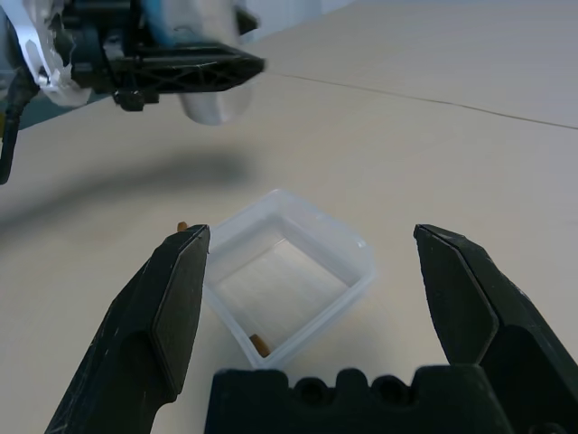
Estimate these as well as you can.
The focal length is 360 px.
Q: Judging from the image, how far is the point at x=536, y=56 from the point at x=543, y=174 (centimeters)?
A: 32.5 centimeters
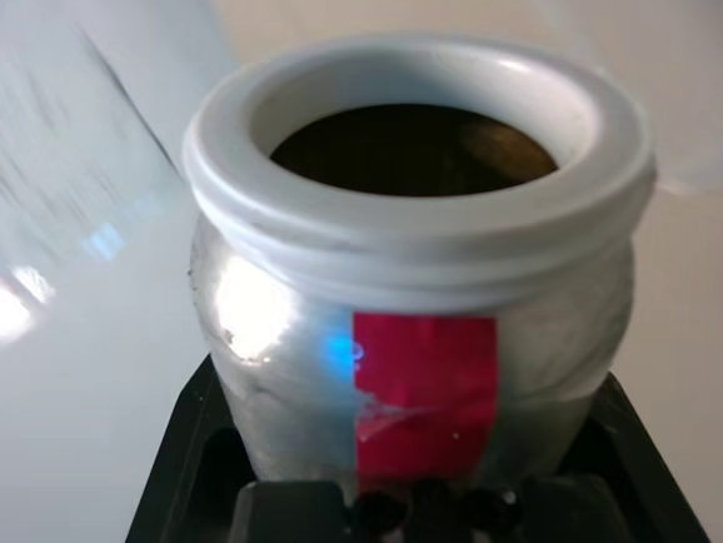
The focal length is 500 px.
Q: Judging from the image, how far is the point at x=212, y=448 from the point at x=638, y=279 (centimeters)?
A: 22.1 centimeters
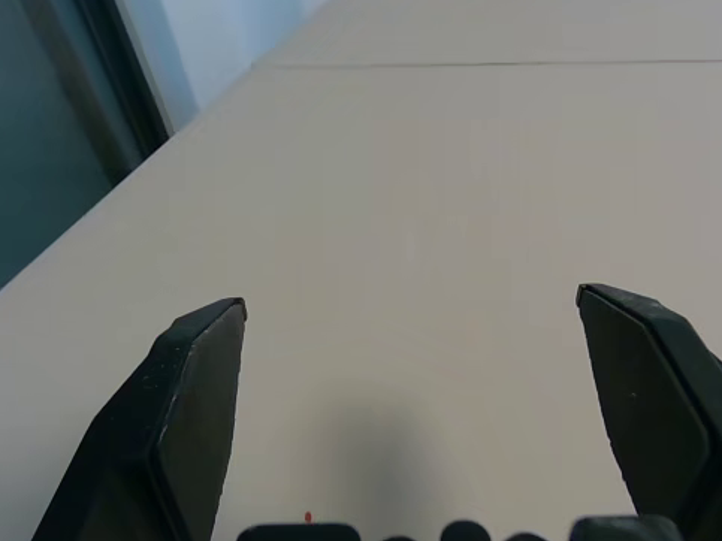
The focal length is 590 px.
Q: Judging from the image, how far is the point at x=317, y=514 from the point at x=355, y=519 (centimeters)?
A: 1.2 centimeters
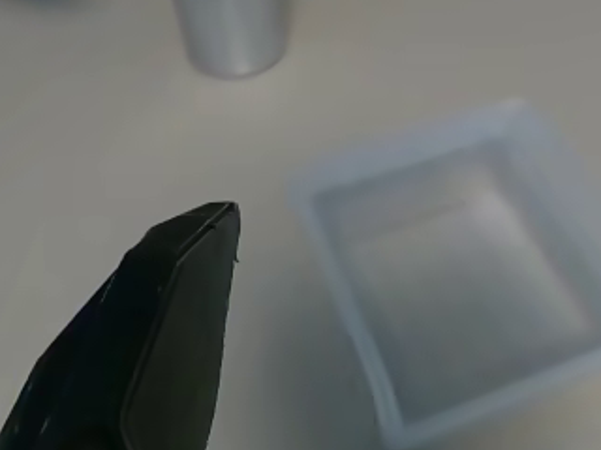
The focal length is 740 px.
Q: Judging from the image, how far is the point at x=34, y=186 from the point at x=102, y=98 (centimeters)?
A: 6.1 centimeters
